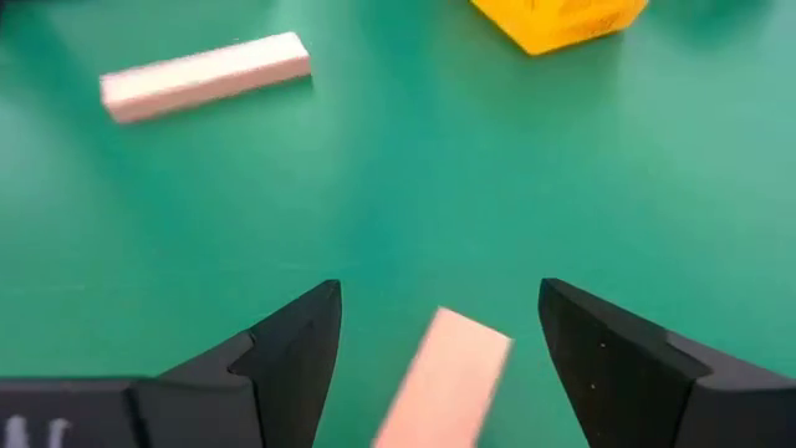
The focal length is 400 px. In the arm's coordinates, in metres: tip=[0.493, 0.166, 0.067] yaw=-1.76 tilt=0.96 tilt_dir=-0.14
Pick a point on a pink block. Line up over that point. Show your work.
Pink block: at (443, 381)
Where the gripper would land: (438, 364)
Offset right in the image ≈ 0.001 m
Offset up in the image ≈ -0.007 m
Image right, in the arm's axes = (cos(yaw), sin(yaw)) = (cos(-1.76), sin(-1.76)) = (-0.188, -0.982)
Image up, in the arm's axes = (-sin(yaw), cos(yaw)) = (0.982, -0.188)
Move = offset right * image right + offset up * image up = 0.001 * (-0.188, -0.982) + (-0.007) * (0.982, -0.188) = (-0.007, 0.000) m
Target = tip + move = (0.493, 0.166) + (-0.007, 0.000) = (0.486, 0.166) m
Distance to move = sqrt((-0.007)^2 + 0.000^2) = 0.007 m
Already lined up (within 0.02 m)? 0.007 < 0.02, so yes
